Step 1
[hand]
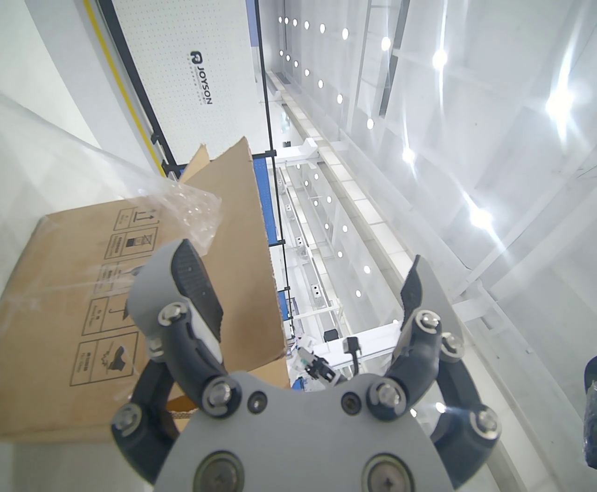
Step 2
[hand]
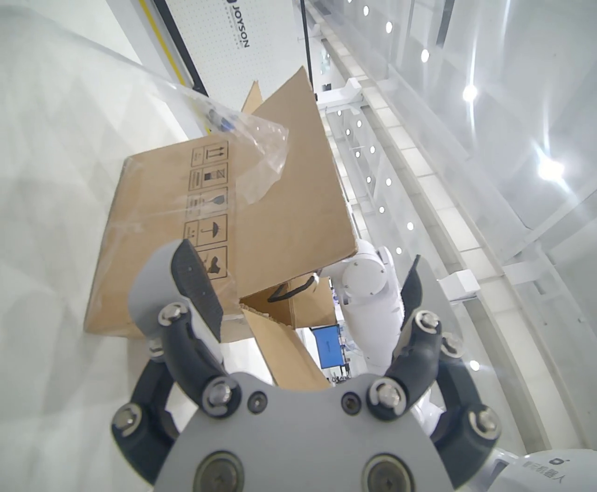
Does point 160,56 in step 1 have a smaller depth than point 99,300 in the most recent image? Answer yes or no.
no
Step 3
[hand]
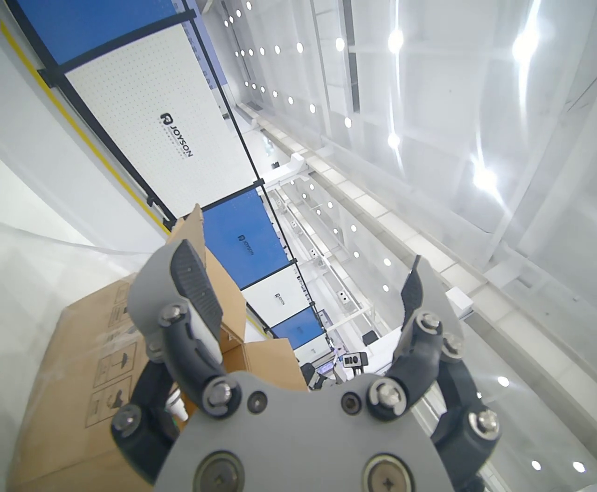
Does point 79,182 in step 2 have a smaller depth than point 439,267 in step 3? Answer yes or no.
yes
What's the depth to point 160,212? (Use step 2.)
approximately 0.25 m
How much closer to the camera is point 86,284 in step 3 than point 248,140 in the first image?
1.88 m
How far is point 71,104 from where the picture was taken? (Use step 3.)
approximately 1.52 m
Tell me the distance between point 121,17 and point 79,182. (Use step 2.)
approximately 1.76 m
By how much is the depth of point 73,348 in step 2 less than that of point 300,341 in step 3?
4.78 m
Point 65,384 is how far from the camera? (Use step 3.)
approximately 0.23 m
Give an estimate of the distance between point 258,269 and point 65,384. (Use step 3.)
approximately 3.06 m
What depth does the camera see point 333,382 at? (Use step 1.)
approximately 0.53 m
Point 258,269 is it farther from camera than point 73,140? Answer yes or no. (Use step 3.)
yes
